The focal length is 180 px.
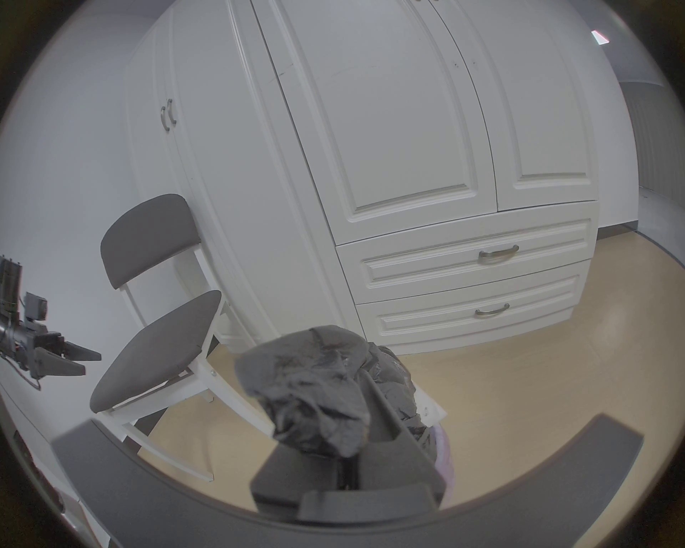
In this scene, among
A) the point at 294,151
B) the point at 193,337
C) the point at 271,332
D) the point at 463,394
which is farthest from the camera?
the point at 271,332

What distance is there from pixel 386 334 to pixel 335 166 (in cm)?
49.4

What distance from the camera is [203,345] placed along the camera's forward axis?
11.00 inches

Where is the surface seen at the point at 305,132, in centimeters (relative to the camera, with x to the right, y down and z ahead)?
(-8.1, -31.1, 34.0)

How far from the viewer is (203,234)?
1.727 ft

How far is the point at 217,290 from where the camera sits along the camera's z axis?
1.708 ft

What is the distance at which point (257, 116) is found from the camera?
1.090ft

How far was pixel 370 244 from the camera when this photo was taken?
0.44 meters

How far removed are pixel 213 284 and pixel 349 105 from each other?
63.0 cm

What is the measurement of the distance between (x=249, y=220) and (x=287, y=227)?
0.394ft

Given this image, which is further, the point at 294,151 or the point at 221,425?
the point at 221,425

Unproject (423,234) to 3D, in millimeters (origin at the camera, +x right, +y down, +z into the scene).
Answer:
(183, -91, 396)

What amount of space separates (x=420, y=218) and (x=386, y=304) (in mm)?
250

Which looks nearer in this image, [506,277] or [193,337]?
[193,337]

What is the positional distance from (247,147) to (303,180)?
0.578 feet

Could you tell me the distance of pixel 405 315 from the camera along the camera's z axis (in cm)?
51.9

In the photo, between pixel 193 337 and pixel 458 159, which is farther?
pixel 458 159

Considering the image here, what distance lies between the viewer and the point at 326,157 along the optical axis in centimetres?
36.1

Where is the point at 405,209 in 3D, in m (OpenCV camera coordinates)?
(0.138, -0.141, 0.382)

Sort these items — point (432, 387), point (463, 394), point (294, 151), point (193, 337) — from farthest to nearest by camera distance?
point (432, 387)
point (463, 394)
point (294, 151)
point (193, 337)

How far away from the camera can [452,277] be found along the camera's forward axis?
1.405 feet

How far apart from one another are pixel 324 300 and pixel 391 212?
31.0 cm

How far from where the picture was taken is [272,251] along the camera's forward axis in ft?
1.65
